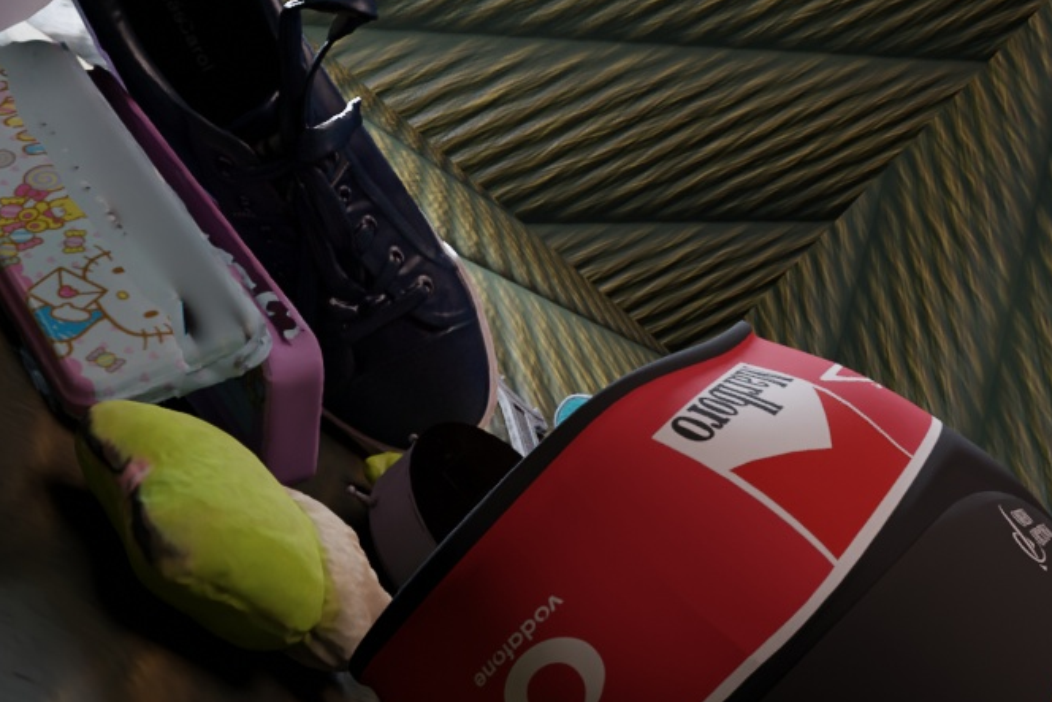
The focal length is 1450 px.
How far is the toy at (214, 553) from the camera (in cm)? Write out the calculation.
Edges: (78, 435), (366, 633)
Actual size ≈ 10.7 cm
Apparent size = √((366 - 78)² + (633 - 435)²) = 349 px
Distance from the camera = focal length × actual size / apparent size = 1450 × 10.7 / 349 = 44.5 cm
